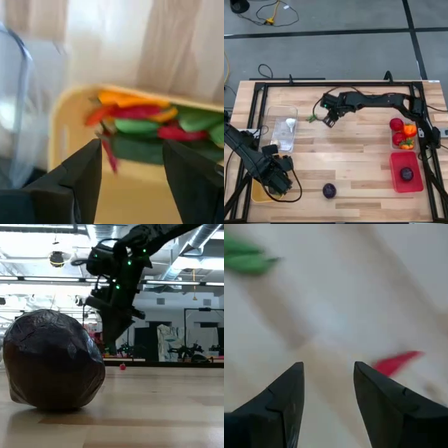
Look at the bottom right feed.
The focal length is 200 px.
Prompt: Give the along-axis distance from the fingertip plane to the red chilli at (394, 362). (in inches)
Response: roughly 2.5 inches

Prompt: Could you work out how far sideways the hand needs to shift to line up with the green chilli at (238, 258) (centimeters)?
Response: 7.3 centimeters to the left

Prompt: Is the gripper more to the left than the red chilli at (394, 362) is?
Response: yep

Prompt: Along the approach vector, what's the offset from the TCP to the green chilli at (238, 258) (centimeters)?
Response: roughly 9.4 centimeters

